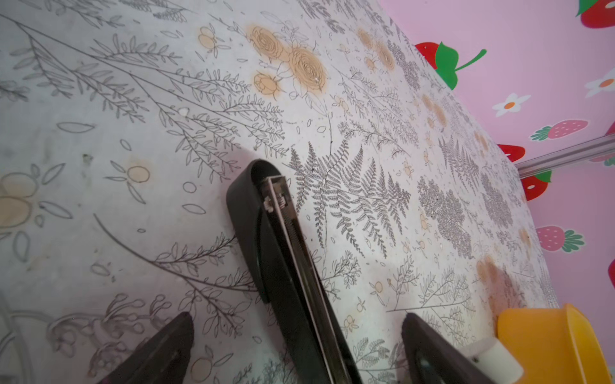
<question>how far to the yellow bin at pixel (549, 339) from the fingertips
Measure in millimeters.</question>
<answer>about 314 mm</answer>
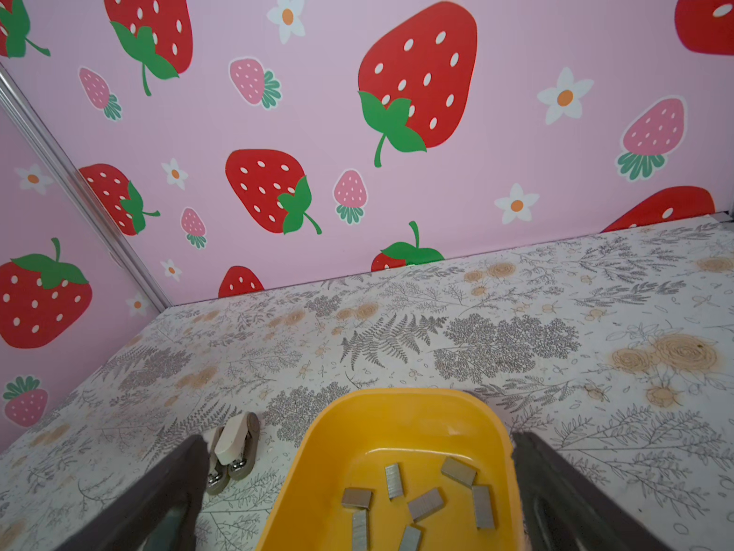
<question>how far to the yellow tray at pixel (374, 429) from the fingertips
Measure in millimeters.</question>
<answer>about 228 mm</answer>
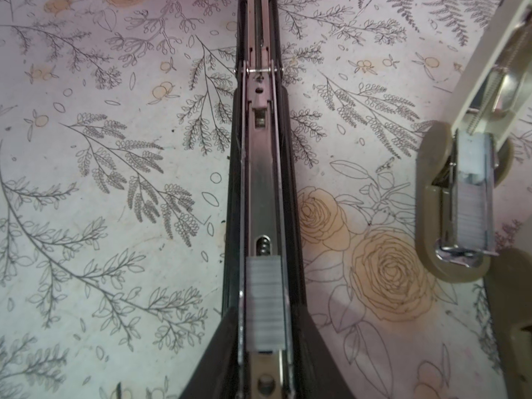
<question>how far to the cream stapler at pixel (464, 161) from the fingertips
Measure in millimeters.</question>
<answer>about 107 mm</answer>
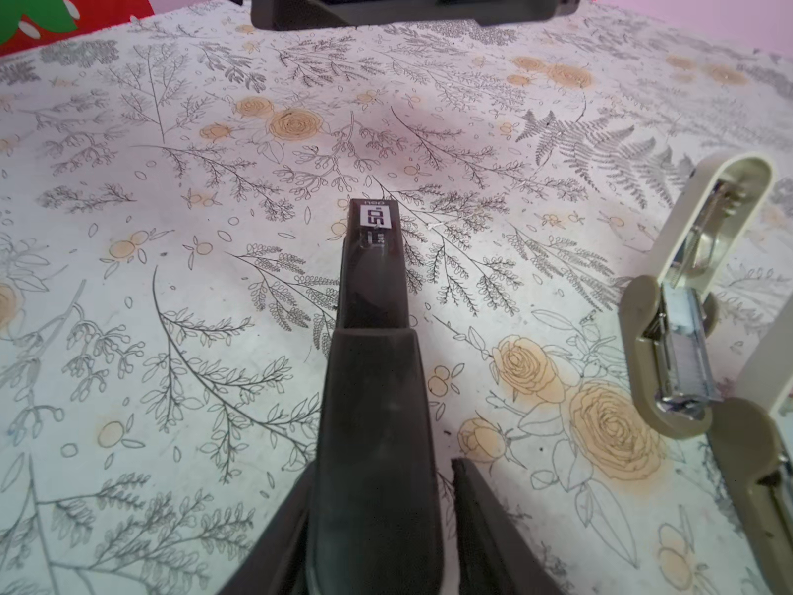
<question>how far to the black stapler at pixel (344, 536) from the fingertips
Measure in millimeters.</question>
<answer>about 32 mm</answer>
